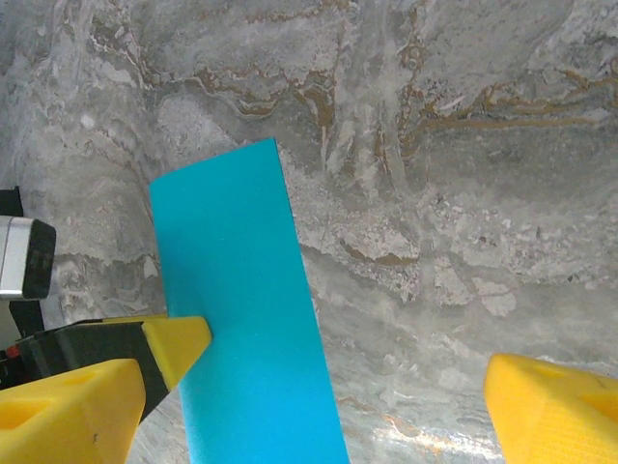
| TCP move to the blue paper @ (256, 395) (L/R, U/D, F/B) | 3 centimeters to the left, 10 centimeters down and 8 centimeters forward |
